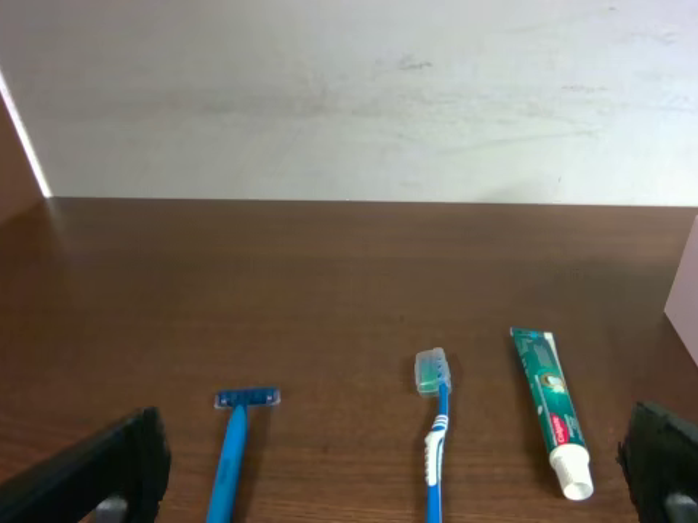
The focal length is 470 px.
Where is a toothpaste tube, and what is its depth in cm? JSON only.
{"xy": [535, 346], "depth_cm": 35.6}
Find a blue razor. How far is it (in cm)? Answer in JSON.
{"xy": [239, 398], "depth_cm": 32.6}
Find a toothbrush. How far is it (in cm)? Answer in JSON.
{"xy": [432, 369], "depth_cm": 34.1}
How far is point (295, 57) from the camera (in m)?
0.55
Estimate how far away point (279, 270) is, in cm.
48.4
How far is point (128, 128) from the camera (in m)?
0.61
